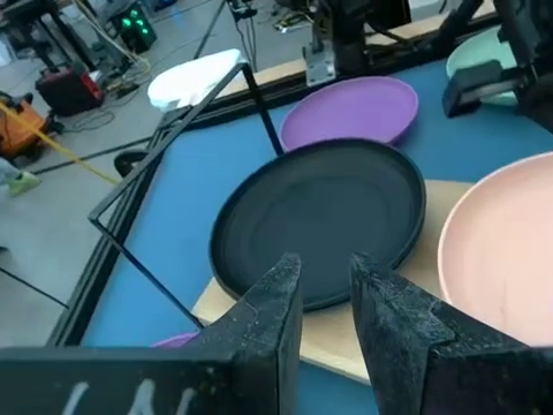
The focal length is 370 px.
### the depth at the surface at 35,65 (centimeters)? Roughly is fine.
About 424 centimeters

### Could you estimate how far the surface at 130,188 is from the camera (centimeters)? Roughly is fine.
About 60 centimeters

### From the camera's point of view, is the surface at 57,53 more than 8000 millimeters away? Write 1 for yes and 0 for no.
0

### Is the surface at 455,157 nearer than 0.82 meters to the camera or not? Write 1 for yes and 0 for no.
1

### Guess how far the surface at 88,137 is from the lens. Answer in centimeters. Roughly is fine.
About 339 centimeters

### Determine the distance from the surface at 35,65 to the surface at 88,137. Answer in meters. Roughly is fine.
About 1.63 meters

